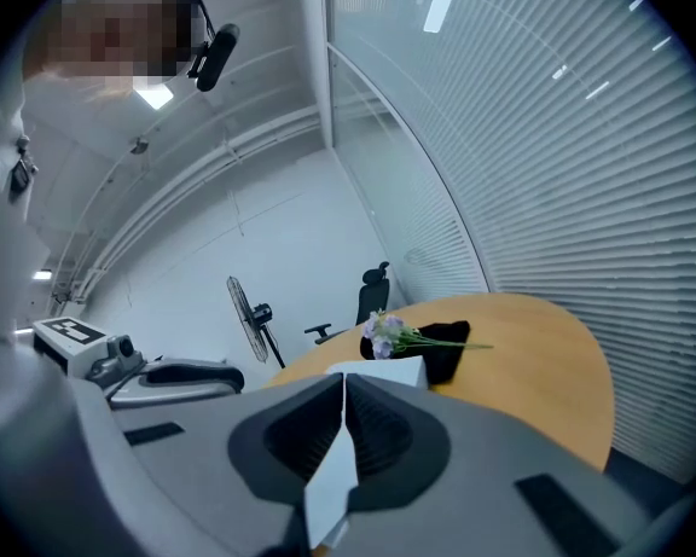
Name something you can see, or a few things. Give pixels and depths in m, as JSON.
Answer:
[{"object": "fan", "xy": [250, 318], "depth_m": 1.354}]

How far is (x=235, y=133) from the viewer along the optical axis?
180.2cm

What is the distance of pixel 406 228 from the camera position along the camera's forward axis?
1115 millimetres

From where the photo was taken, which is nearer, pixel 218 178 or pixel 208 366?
pixel 208 366

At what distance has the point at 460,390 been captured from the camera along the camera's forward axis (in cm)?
25.0

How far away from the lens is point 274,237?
6.315ft

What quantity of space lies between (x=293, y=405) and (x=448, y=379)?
340 mm

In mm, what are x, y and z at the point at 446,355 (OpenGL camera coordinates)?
(203, -158, -329)

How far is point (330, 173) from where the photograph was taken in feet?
6.360

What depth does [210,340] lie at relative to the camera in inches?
72.92

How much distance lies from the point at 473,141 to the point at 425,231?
52.4 centimetres

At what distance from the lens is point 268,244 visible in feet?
6.305

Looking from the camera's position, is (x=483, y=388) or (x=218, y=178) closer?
(x=483, y=388)

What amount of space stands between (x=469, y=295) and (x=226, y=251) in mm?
2340

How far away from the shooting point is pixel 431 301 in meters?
0.806

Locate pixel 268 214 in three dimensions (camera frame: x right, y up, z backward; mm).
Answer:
(-910, 743, -1944)

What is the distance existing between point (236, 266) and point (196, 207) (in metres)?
1.119

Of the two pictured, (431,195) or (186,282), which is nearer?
(431,195)
